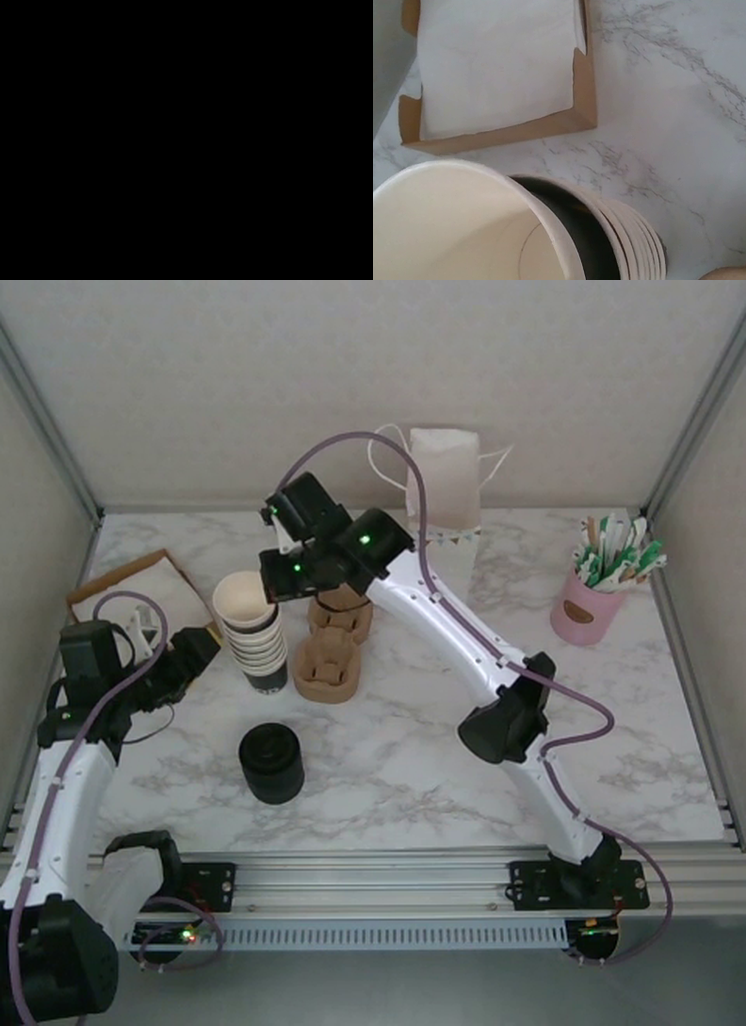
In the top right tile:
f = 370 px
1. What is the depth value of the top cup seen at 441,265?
Estimated at 15.5 centimeters.
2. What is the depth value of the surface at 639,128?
Estimated at 35.5 centimeters.
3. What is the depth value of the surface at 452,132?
Estimated at 40.6 centimeters.
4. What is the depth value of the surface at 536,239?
Estimated at 18.4 centimeters.
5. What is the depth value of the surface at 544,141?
Estimated at 39.5 centimeters.
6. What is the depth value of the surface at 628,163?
Estimated at 35.1 centimeters.
